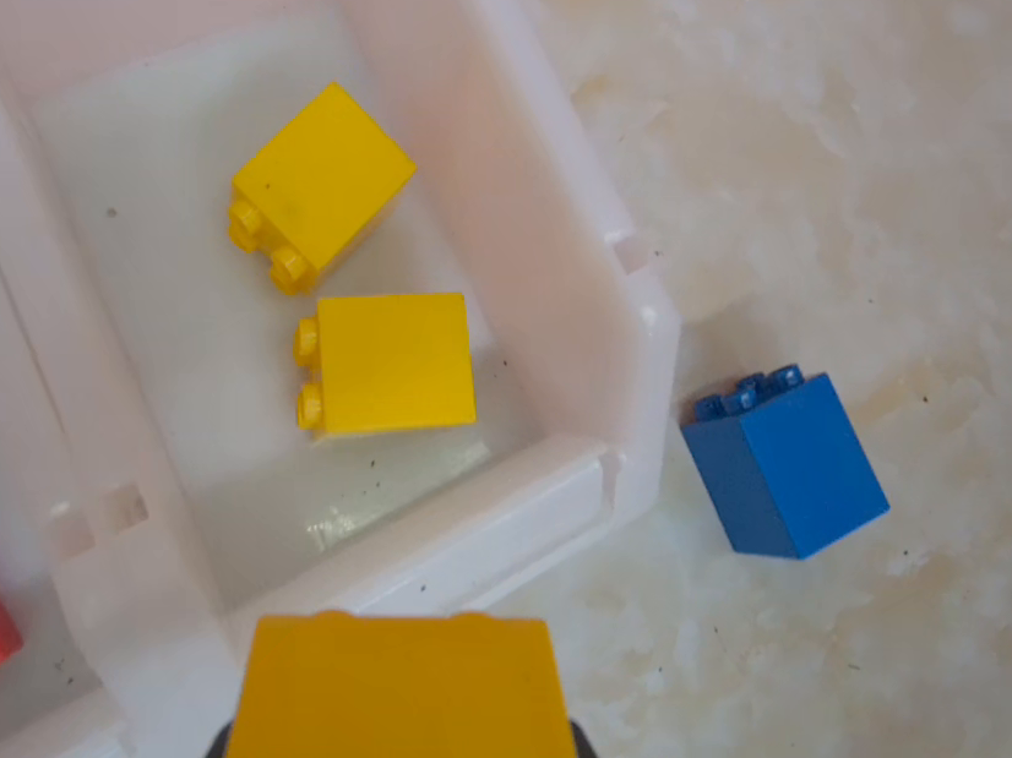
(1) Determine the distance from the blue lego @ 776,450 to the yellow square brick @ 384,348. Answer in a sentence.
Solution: The actual distance between the blue lego @ 776,450 and the yellow square brick @ 384,348 is close to 11.1 cm.
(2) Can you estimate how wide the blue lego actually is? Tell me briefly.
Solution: The estimated width of the blue lego is 4.2 cm.
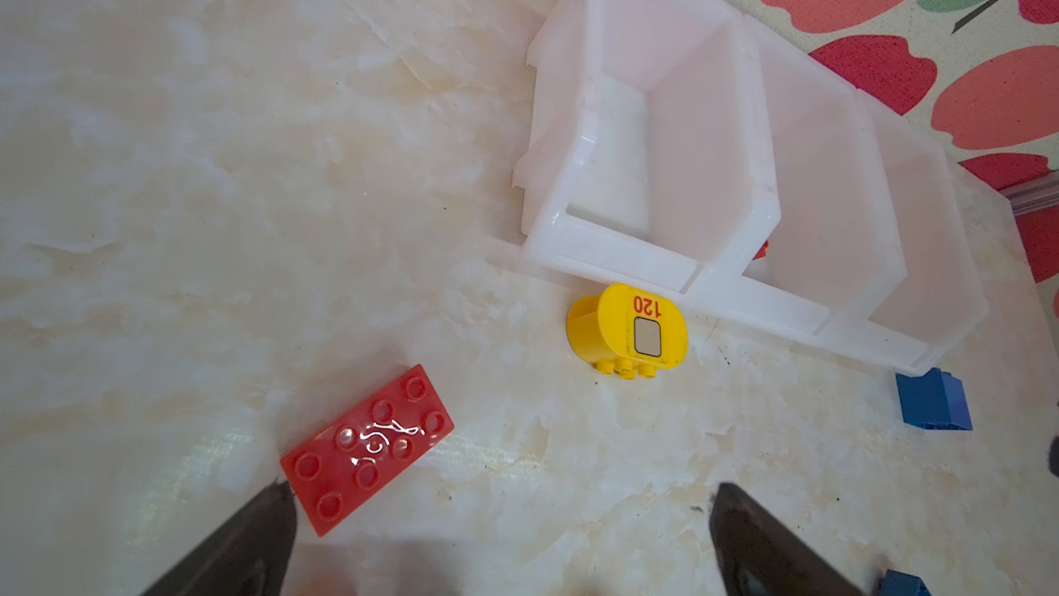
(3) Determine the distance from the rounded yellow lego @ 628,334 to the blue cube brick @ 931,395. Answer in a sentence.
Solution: The actual distance between the rounded yellow lego @ 628,334 and the blue cube brick @ 931,395 is close to 32.5 cm.
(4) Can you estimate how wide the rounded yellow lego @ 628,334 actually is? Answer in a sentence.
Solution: The estimated width of the rounded yellow lego @ 628,334 is 4.6 cm.
